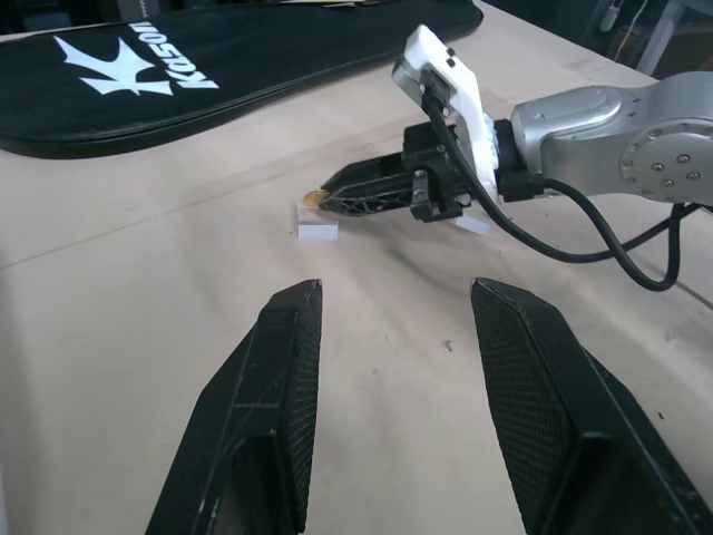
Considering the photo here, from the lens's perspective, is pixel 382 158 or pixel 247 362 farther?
pixel 382 158

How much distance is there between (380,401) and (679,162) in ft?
0.657

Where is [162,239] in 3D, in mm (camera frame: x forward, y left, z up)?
(311, 138, 22)

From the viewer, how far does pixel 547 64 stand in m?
0.595

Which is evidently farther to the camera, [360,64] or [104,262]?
[360,64]

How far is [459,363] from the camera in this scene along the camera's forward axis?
264 millimetres

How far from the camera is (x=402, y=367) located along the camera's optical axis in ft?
0.850

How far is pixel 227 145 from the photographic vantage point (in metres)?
0.399

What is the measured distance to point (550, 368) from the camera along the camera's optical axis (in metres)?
0.064

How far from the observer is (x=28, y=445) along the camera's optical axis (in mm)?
213

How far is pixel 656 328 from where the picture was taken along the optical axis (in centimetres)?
29.9

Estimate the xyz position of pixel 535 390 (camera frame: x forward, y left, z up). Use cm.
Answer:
(6.7, -2.7, -1.8)

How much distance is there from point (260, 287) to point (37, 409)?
0.443 ft

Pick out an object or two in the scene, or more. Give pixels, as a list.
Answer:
- small clear case (319, 232)

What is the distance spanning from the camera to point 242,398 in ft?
0.207

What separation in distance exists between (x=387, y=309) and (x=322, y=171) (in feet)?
0.507

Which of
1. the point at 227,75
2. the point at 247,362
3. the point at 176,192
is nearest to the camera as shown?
the point at 247,362
